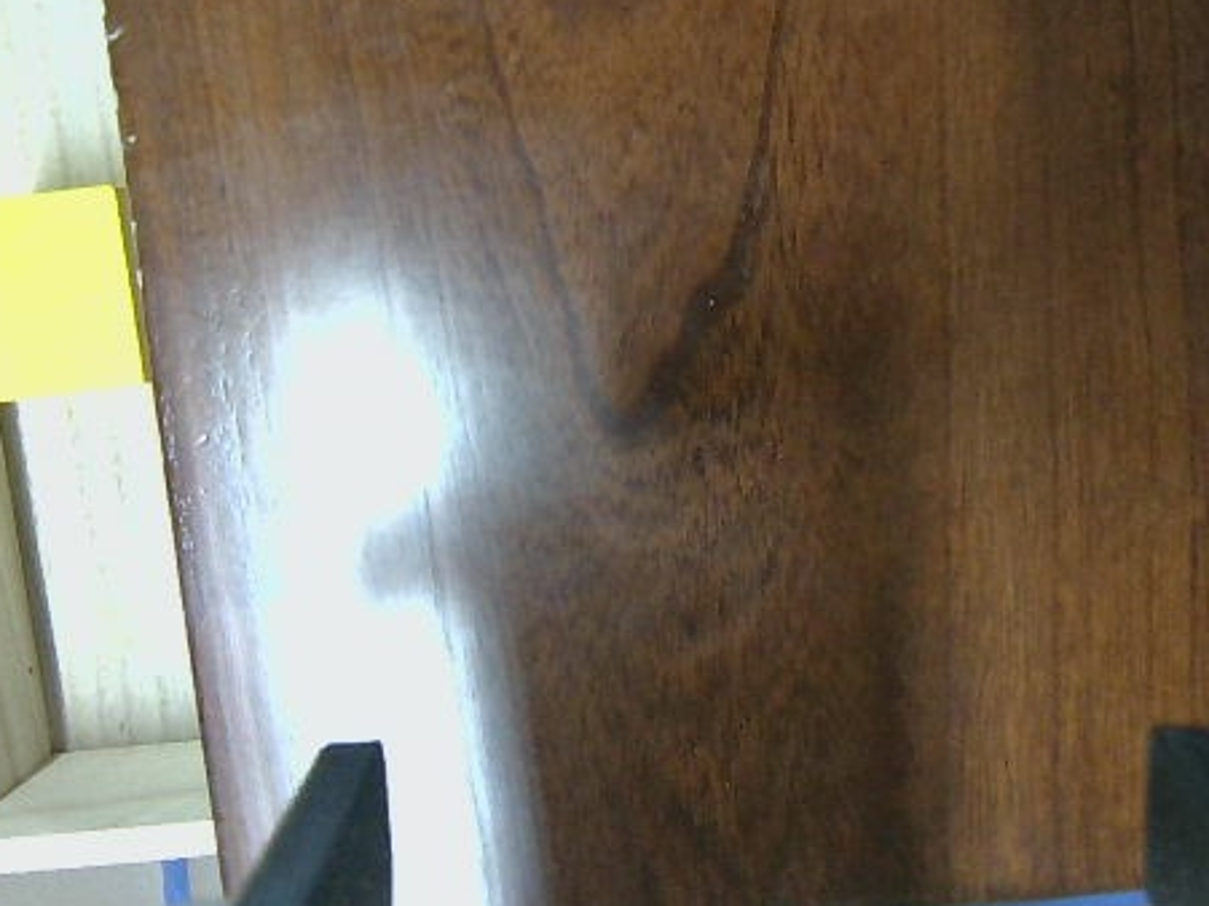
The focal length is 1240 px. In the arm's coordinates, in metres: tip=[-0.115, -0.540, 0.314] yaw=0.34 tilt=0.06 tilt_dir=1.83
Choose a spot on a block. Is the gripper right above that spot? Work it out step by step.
Block: pixel (30, 269)
Going straight down, the gripper lands at: (720, 553)
Error right in the image ~ -0.167 m
Error up in the image ~ 0.065 m
Image right, in the arm's axes = (cos(yaw), sin(yaw)) = (cos(0.34), sin(0.34)) = (0.943, 0.333)
Image up, in the arm's axes = (-sin(yaw), cos(yaw)) = (-0.333, 0.943)
Move = error right * image right + error up * image up = -0.167 * (0.943, 0.333) + 0.065 * (-0.333, 0.943) = (-0.179, 0.006) m
Target = tip + move = (-0.115, -0.540) + (-0.179, 0.006) = (-0.294, -0.534) m
Distance to move = sqrt((-0.179)**2 + 0.006**2) = 0.179 m
Lined up (within 0.02 m)? 0.179 >= 0.02, so no
